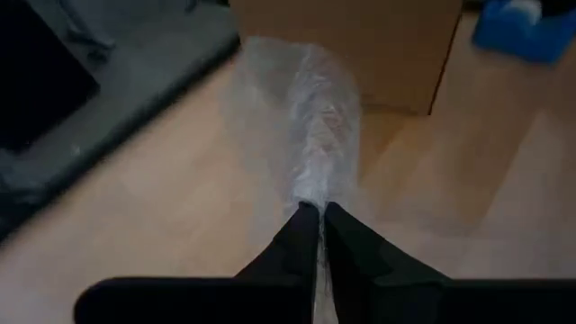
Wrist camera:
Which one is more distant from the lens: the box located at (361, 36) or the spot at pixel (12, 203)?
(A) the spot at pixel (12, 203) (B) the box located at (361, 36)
A
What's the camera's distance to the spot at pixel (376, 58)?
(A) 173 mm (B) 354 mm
B
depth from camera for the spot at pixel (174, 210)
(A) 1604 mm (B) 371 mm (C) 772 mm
B
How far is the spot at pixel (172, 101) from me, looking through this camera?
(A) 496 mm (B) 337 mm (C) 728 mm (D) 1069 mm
A
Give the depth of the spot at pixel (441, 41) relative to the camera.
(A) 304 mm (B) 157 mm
A
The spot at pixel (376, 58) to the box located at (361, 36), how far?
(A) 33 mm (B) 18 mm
A
